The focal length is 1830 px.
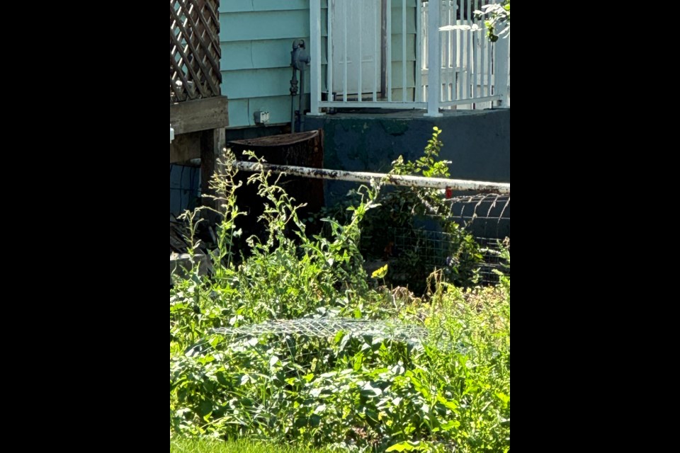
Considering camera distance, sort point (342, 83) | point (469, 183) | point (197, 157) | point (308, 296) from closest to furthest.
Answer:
point (308, 296), point (469, 183), point (197, 157), point (342, 83)

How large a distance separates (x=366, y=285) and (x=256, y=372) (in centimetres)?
265

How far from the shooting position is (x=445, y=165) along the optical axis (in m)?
16.4

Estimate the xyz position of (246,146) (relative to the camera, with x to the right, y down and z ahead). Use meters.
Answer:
(-0.83, -0.71, 16.37)

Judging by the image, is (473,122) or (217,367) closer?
(217,367)

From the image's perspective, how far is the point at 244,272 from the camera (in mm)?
10305

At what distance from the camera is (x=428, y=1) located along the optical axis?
57.7 feet

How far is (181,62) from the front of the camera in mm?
15484

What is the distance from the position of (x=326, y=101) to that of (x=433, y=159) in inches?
101

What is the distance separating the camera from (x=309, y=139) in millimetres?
16687

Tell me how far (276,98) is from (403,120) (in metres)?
1.65

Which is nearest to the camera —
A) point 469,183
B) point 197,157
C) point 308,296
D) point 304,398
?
point 304,398

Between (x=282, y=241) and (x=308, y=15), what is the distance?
28.6 ft

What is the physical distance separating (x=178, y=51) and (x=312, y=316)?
19.8 feet

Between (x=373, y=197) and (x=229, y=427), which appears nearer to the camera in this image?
(x=229, y=427)

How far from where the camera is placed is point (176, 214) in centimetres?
1730

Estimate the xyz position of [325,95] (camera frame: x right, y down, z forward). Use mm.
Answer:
(-154, -1392, 19359)

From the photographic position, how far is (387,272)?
14.4m

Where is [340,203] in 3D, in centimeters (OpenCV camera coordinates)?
(0, -21, 1666)

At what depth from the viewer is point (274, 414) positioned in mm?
7348

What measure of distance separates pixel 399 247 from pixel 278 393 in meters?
7.72

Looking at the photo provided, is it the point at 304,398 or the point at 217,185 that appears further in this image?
the point at 217,185

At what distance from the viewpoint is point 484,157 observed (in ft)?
60.2
